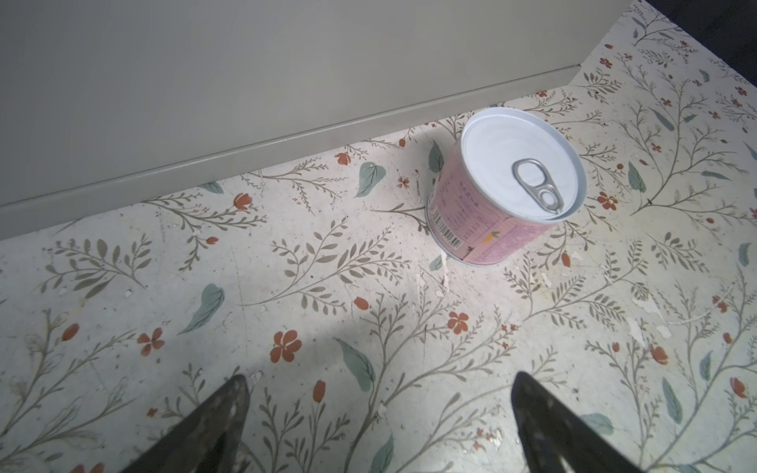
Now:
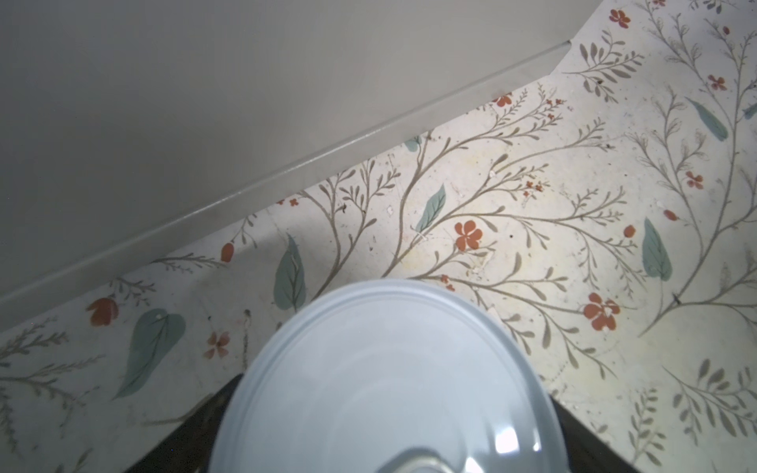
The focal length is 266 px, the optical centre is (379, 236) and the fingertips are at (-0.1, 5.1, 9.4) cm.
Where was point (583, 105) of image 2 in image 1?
[588, 102]
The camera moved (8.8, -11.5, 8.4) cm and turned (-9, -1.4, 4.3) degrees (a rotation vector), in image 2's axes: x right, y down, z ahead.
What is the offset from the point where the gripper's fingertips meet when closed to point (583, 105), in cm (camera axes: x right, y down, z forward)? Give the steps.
Same point in image 1: (588, 102)
Lens distortion: small, but non-square pixels can throw off triangulation
Depth: about 17.0 cm
Right of the camera: about 13.1 cm
Down from the camera: about -7.9 cm
From the fingertips = (right, down, depth) - fingertips = (13.1, -7.9, 17.0) - (-0.1, 5.1, 9.4) = (13.2, -13.0, 7.6) cm
Is that point where the fingertips would close? no
